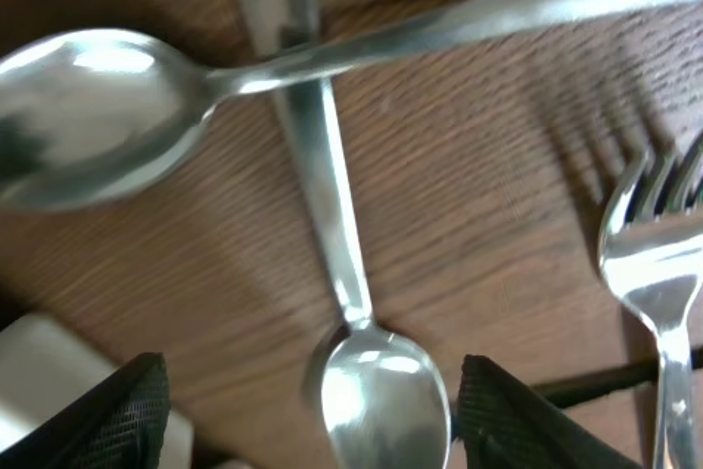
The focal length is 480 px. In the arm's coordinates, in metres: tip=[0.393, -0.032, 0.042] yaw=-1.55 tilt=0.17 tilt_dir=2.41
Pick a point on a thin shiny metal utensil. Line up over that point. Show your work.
Thin shiny metal utensil: pixel (655, 249)
Where the gripper would land: (329, 235)
Gap right in the picture ~ 0.085 m
Gap up in the picture ~ 0.005 m, ignoring height (the point only appears below the landing spot because of the viewpoint)
Picture right, in the arm's axes = (cos(yaw), sin(yaw)) = (cos(-1.55), sin(-1.55)) = (0.021, -1.000)
Picture up, in the arm's axes = (-sin(yaw), cos(yaw)) = (1.000, 0.021)
Move = gap right * picture right + gap up * picture up = 0.085 * (0.021, -1.000) + 0.005 * (1.000, 0.021) = (0.007, -0.085) m
Goal = tip + move = (0.393, -0.032) + (0.007, -0.085) = (0.400, -0.117) m
Length of the move = sqrt(0.007**2 + (-0.085)**2) = 0.085 m
Lined up before the move (within 0.02 m)? 0.085 >= 0.02, so no
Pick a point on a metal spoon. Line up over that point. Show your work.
Metal spoon: pixel (71, 124)
Where the gripper would land: (329, 235)
Gap right in the picture ~ -0.064 m
Gap up in the picture ~ 0.034 m
Picture right, in the arm's axes = (cos(yaw), sin(yaw)) = (cos(-1.55), sin(-1.55)) = (0.021, -1.000)
Picture up, in the arm's axes = (-sin(yaw), cos(yaw)) = (1.000, 0.021)
Move = gap right * picture right + gap up * picture up = -0.064 * (0.021, -1.000) + 0.034 * (1.000, 0.021) = (0.033, 0.065) m
Goal = tip + move = (0.393, -0.032) + (0.033, 0.065) = (0.426, 0.033) m
Length of the move = sqrt(0.033**2 + 0.065**2) = 0.073 m
Lined up before the move (within 0.02 m)? 0.073 >= 0.02, so no
